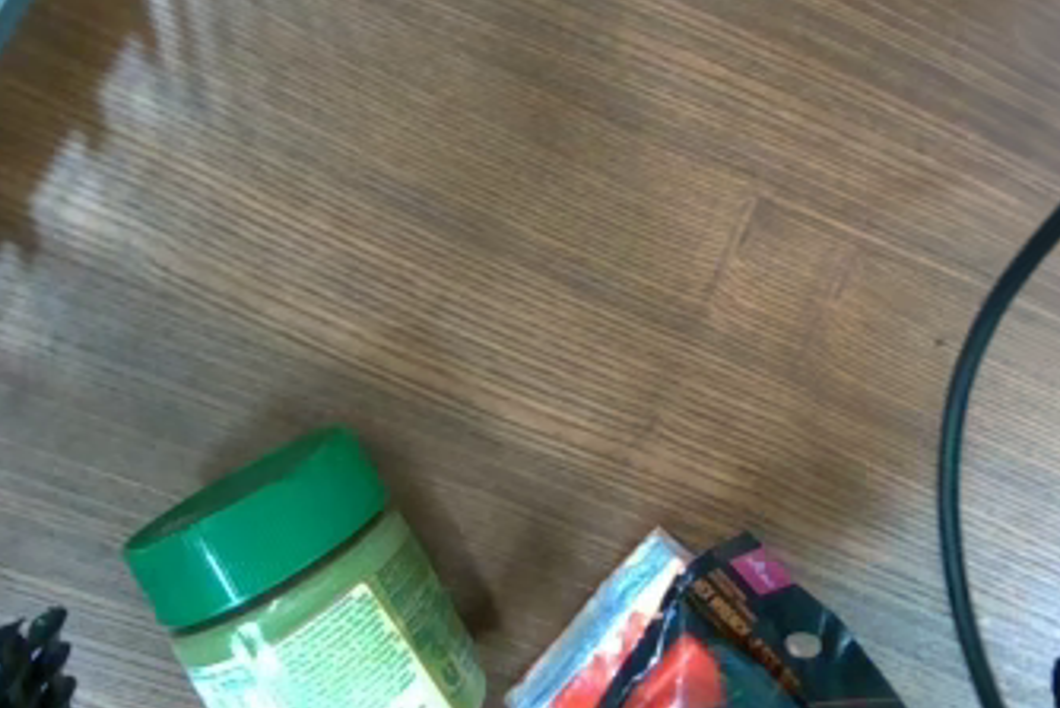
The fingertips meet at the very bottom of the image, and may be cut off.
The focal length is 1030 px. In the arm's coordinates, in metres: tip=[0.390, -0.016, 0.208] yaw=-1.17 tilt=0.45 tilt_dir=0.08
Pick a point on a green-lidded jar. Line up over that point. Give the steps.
Green-lidded jar: pixel (284, 573)
Spot straight below the gripper: (447, 408)
Offset right in the picture ~ -0.041 m
Offset up in the picture ~ -0.032 m
Picture right, in the arm's axes = (cos(yaw), sin(yaw)) = (cos(-1.17), sin(-1.17)) = (0.390, -0.921)
Picture up, in the arm's axes = (-sin(yaw), cos(yaw)) = (0.921, 0.390)
Move = offset right * picture right + offset up * picture up = -0.041 * (0.390, -0.921) + (-0.032) * (0.921, 0.390) = (-0.045, 0.025) m
Goal = tip + move = (0.390, -0.016) + (-0.045, 0.025) = (0.345, 0.009) m
Length of the move = sqrt((-0.045)**2 + 0.025**2) = 0.051 m
Lined up to begin with (within 0.02 m)? 0.051 >= 0.02, so no
